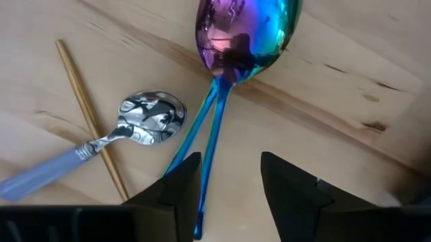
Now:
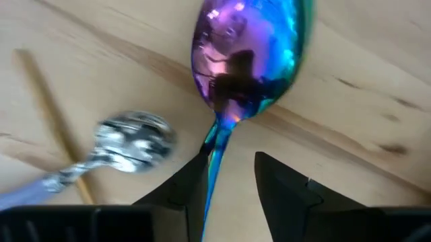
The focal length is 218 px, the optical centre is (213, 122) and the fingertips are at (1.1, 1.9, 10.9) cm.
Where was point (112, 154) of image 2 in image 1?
[131, 128]
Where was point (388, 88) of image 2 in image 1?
[367, 71]
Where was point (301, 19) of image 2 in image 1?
[292, 3]
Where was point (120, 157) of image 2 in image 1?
[139, 129]
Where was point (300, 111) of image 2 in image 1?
[290, 90]
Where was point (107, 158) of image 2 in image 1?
[127, 131]
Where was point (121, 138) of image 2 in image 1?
[140, 113]
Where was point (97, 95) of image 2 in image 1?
[121, 78]
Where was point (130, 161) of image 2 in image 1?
[148, 133]
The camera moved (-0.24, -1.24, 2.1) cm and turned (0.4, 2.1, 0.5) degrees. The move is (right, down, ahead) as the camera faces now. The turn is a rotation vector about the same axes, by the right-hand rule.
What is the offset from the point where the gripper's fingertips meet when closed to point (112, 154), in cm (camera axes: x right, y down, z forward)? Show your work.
In image 1: (131, 128)
Lens distortion: small
Without the rotation = (131, 128) rotated by (-0.4, -2.1, -0.5) degrees = (122, 130)
Disparity in y = 130 - 154 = -24 px
Pixels from centre = 130 - 122 = 8 px
Depth = (focal length * move down - pixels from centre * move ahead) / disparity = (218 * (-1.24) - 8 * 2.1) / (-24) = (-270.32 - 16.8) / (-24) = -287.12 / (-24) = 12.0 cm
Right of the camera = (x - centre x) * depth / focal length = (112 - 213) * 12.0 / 218 = -5.6 cm
Down from the camera = (y - centre y) * depth / focal length = (154 - 122) * 12.0 / 218 = 1.8 cm
Offset = (right, down, depth) - fingertips = (-5.6, 1.8, 12.0) - (1.1, 1.9, 10.9) = (-6.7, -0.1, 1.1) cm
Is that point where the fingertips would close? no
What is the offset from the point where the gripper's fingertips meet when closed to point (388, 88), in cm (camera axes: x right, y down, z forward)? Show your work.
In image 1: (367, 71)
Lens distortion: small
Without the rotation = (367, 71) rotated by (-0.4, -2.1, -0.5) degrees = (355, 73)
Disparity in x = 355 - 388 = -33 px
Pixels from centre = 355 - 213 = 142 px
Depth = (focal length * move right - pixels from centre * move ahead) / disparity = (218 * (-0.24) - 142 * 2.1) / (-33) = (-52.32 - 298.2) / (-33) = -350.52 / (-33) = 10.6 cm
Right of the camera: about 8.7 cm
Down from the camera: about -1.7 cm
Offset = (right, down, depth) - fingertips = (8.7, -1.7, 10.6) - (1.1, 1.9, 10.9) = (7.6, -3.6, -0.3) cm
Is that point where the fingertips would close? no
